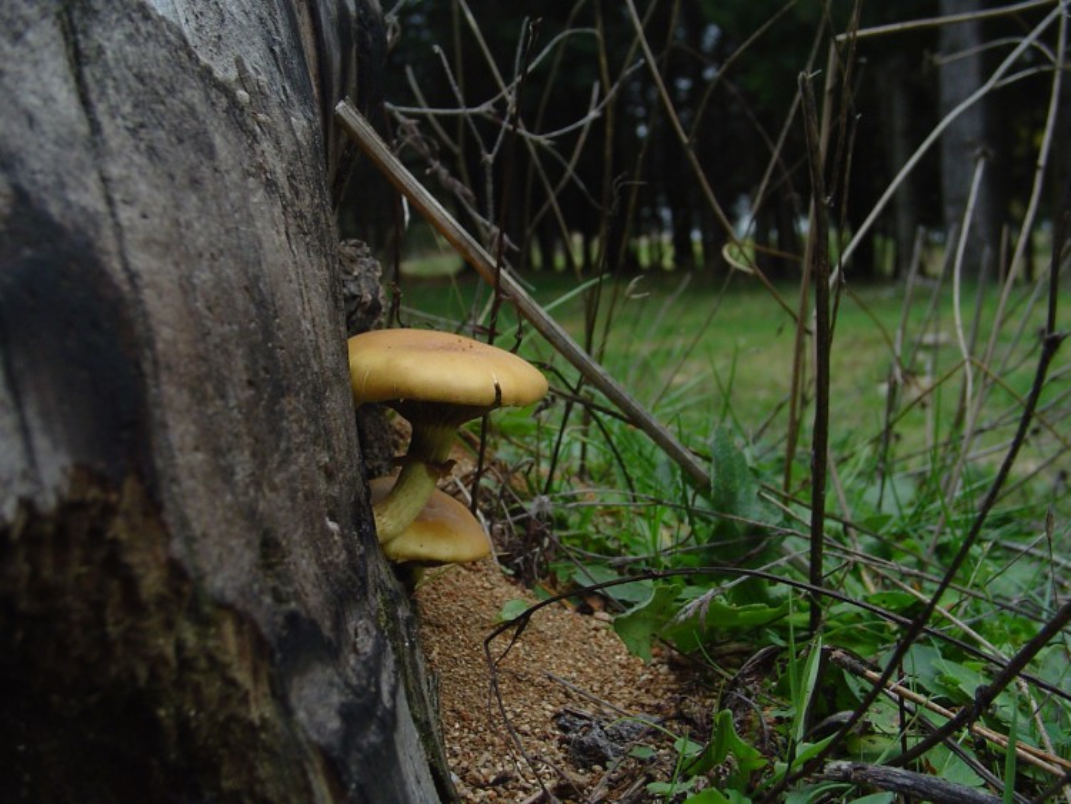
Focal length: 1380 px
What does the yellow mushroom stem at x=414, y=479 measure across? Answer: roughly 1.4cm
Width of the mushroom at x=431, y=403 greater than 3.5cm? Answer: yes
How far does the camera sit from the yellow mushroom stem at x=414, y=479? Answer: roughly 51.1cm
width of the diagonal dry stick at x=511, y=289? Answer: roughly 0.8cm
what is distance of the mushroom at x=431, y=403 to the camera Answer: roughly 50.2cm
